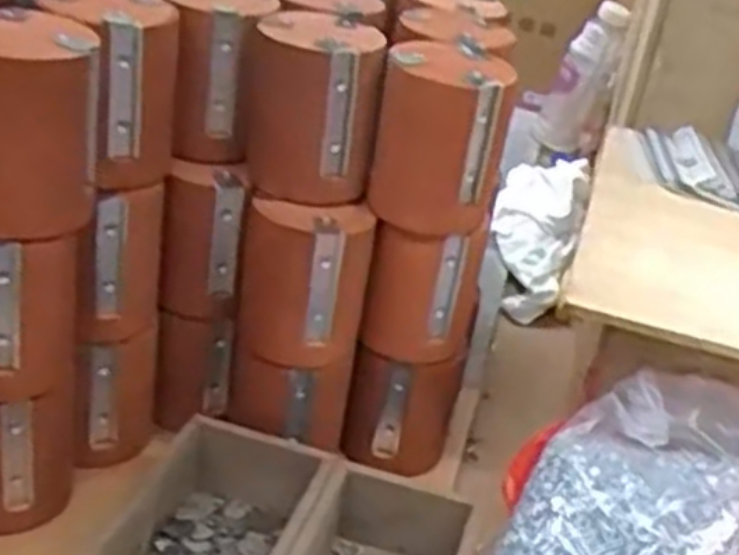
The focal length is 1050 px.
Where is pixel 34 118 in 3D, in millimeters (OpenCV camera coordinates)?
(-153, -73, 502)

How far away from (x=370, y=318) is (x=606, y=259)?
15.7 centimetres

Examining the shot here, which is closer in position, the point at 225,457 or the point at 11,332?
the point at 11,332

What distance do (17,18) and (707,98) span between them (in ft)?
1.799

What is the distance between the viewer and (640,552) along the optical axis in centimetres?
59.0

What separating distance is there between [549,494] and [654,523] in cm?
6.6

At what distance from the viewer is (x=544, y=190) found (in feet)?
3.464

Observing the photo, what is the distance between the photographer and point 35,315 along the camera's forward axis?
0.573 meters

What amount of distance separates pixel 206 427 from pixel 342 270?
0.130 m

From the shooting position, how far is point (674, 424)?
2.094 ft

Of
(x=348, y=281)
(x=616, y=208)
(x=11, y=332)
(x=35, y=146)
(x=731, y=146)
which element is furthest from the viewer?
(x=731, y=146)

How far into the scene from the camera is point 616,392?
64.3 cm

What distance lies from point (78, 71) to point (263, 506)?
0.297m

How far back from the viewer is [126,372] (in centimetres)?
67.7

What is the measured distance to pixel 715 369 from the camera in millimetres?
638

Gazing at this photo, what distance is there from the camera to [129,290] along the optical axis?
646 millimetres

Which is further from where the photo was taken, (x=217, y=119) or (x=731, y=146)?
(x=731, y=146)

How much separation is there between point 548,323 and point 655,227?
0.848 feet

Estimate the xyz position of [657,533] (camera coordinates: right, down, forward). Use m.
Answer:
(0.167, 0.149, 0.592)

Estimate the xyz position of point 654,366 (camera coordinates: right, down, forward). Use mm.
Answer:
(179, 56, 642)

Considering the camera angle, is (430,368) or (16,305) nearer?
(16,305)

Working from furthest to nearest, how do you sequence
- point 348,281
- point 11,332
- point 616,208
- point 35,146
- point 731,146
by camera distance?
point 731,146 → point 616,208 → point 348,281 → point 11,332 → point 35,146

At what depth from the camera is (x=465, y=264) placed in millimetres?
664
